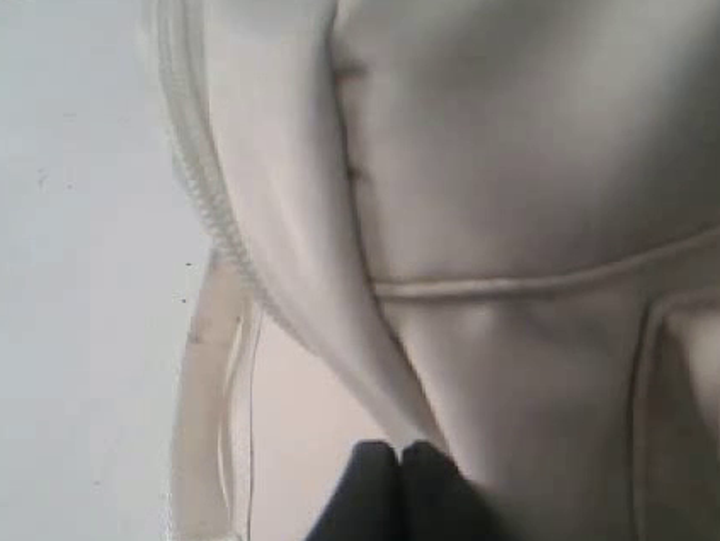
Q1. Can you tell if the spot at (635,182) is more than 0.2 m away from the camera?
1. Yes
2. No
A1. 2. No

Q2. Figure out whether the spot at (562,228) or the spot at (5,119) is nearer the camera.
1. the spot at (562,228)
2. the spot at (5,119)
A2. 1. the spot at (562,228)

Q3. What's the camera depth reading for the spot at (514,7)?
1. 0.071 m
2. 0.050 m
3. 0.141 m
4. 0.100 m
A3. 4. 0.100 m

Q4. Estimate the distance between the camera and the spot at (542,225).
1. 0.191 m
2. 0.098 m
A4. 2. 0.098 m

Q5. So how far is the spot at (542,225) from the spot at (5,119)?
1. 0.291 m
2. 0.479 m
3. 0.789 m
4. 1.299 m
A5. 2. 0.479 m

Q6. depth from camera for the spot at (188,291)
1. 0.238 m
2. 0.367 m
A6. 2. 0.367 m

Q7. What's the depth of the spot at (400,284) in this frame?
1. 0.033 m
2. 0.104 m
3. 0.071 m
4. 0.049 m
A7. 2. 0.104 m

